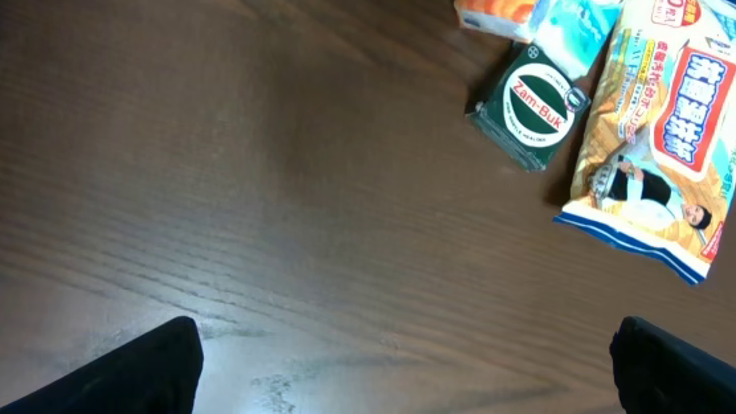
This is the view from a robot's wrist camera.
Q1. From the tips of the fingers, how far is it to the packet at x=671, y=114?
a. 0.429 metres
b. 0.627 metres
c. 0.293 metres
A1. c.

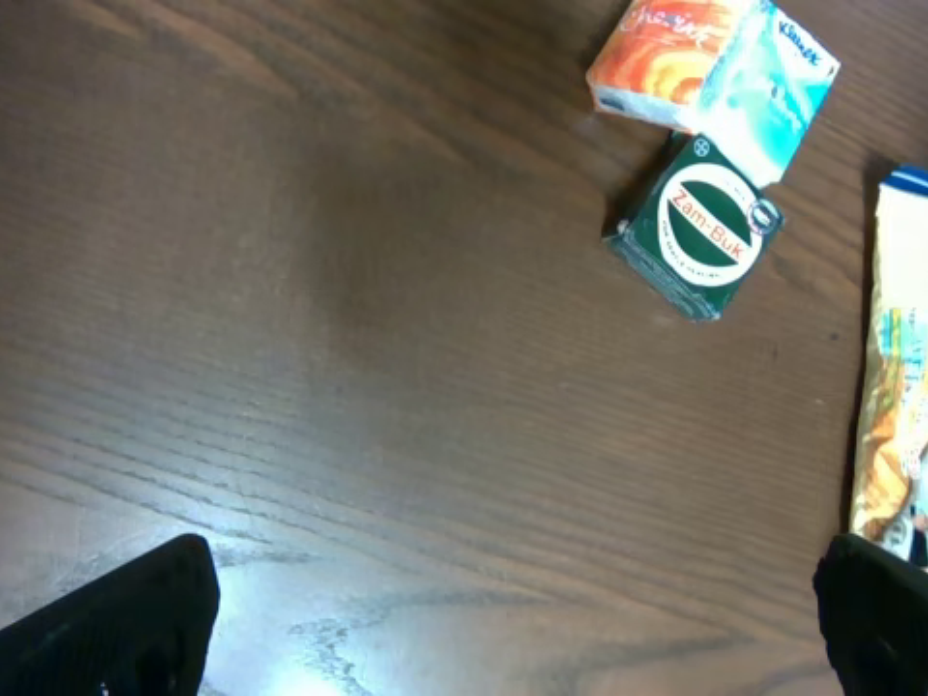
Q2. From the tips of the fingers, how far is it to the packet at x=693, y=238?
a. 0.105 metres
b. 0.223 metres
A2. b.

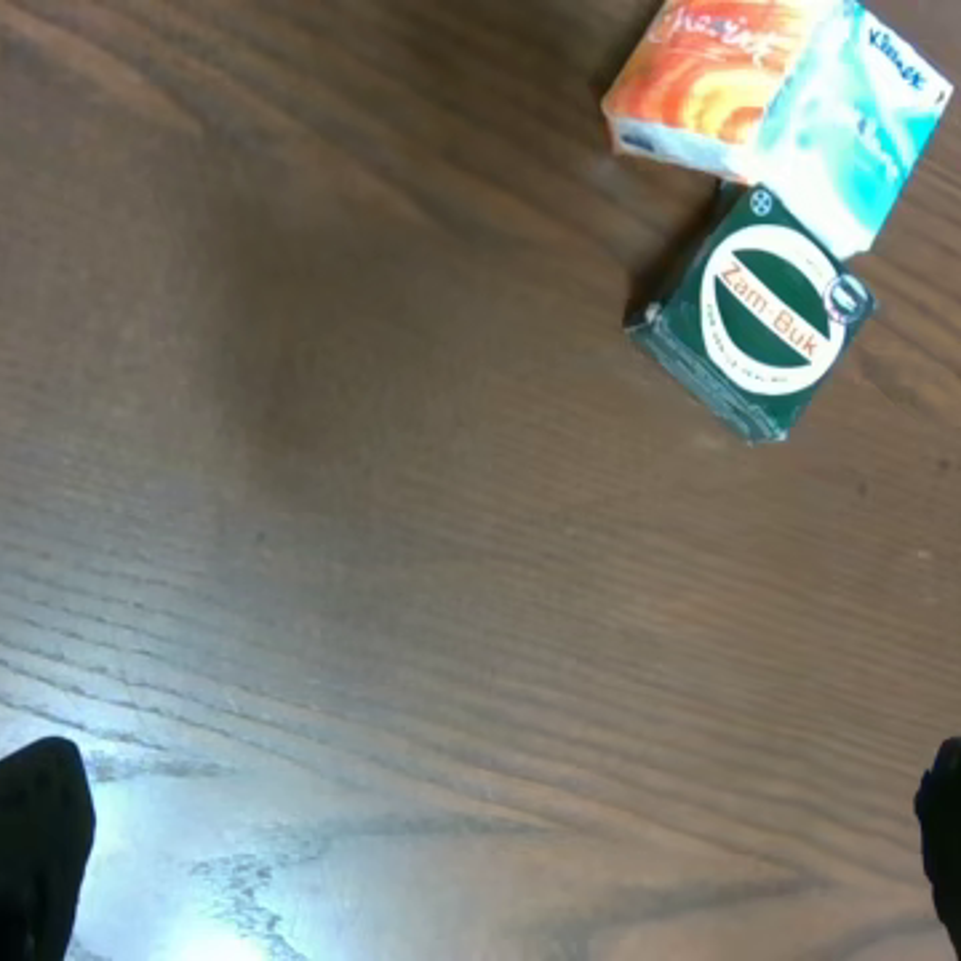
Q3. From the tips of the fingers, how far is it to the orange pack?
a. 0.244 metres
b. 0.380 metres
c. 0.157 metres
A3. a.

